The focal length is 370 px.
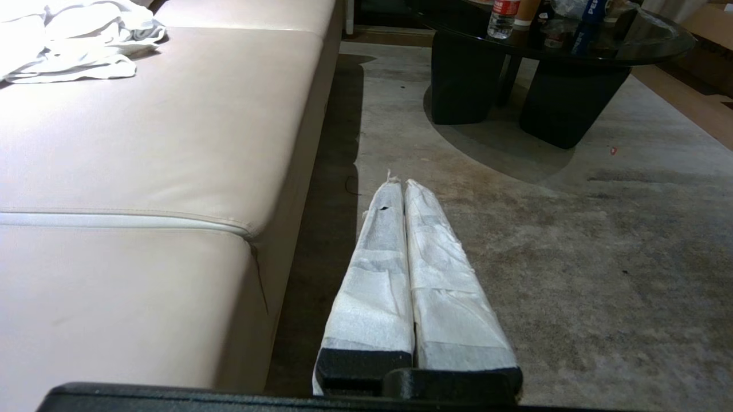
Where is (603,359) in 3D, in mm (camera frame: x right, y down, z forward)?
(511, 314, 796)

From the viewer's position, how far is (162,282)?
369 millimetres

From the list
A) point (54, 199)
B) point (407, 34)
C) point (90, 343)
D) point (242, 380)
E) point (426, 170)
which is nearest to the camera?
point (90, 343)

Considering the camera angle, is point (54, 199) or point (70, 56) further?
point (70, 56)

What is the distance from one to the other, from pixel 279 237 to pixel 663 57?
111.3 centimetres

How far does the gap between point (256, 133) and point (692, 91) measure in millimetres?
2329

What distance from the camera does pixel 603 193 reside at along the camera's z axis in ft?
4.01

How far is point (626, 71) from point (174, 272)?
136.3 cm

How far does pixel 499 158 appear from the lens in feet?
4.38

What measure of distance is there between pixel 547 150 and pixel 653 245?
1.611ft

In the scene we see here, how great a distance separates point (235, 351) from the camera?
37.8cm

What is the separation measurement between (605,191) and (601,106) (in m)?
0.29

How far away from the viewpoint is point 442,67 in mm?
1312

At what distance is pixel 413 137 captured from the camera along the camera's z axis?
140.7 centimetres

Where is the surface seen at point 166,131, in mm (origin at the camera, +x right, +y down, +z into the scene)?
(-306, -125, 565)

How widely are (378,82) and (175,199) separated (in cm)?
145.5

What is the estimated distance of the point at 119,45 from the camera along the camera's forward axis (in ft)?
2.37

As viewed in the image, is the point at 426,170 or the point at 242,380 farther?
the point at 426,170

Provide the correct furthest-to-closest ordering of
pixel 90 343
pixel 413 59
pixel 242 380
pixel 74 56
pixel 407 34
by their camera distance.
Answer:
pixel 407 34 → pixel 413 59 → pixel 74 56 → pixel 242 380 → pixel 90 343

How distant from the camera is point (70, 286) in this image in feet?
1.17

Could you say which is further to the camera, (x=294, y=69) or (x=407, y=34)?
(x=407, y=34)

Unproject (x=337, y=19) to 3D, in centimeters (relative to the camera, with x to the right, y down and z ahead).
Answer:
(-10.7, -71.0, 134.8)

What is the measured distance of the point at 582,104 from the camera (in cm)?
126.8
